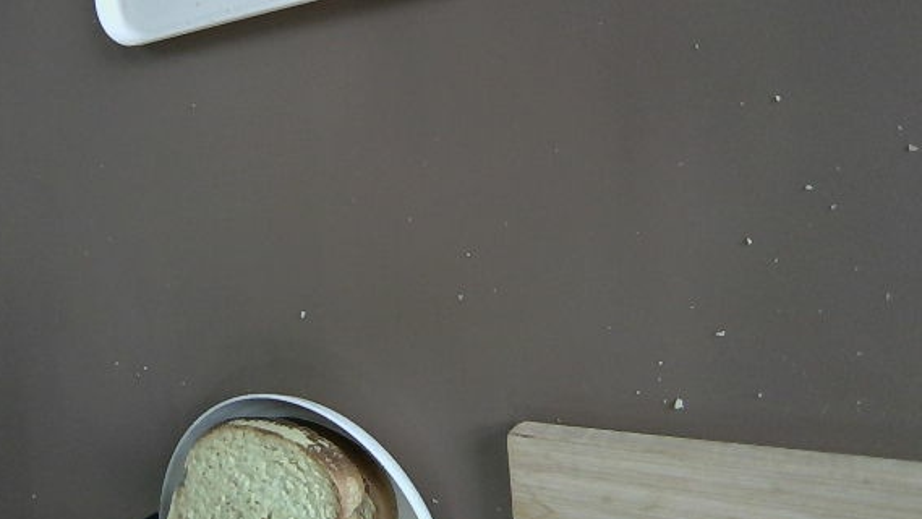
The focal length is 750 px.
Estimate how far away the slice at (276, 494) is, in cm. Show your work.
Real span ≈ 12.1 cm
Opposite edges: (174, 494), (392, 494)
Span in pixels = 392 - 174 = 218 px
Distance = focal length * real span / span in pixels = 750 * 12.1 / 218 = 41.6 cm
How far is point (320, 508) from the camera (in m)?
0.367
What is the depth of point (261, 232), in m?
0.438
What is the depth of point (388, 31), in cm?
38.8
